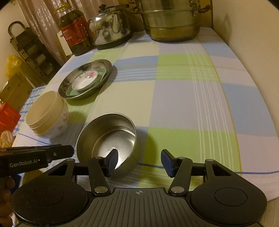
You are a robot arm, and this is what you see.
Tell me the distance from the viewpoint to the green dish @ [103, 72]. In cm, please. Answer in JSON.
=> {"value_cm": 41.6}
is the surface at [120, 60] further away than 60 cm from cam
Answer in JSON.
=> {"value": false}
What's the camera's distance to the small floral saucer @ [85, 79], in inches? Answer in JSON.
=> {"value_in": 17.3}
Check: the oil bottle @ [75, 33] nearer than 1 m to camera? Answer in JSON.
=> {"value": true}
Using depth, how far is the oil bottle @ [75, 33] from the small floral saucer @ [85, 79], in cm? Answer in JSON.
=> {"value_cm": 36.9}
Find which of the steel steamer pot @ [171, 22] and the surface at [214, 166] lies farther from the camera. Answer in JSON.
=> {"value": "steel steamer pot @ [171, 22]"}
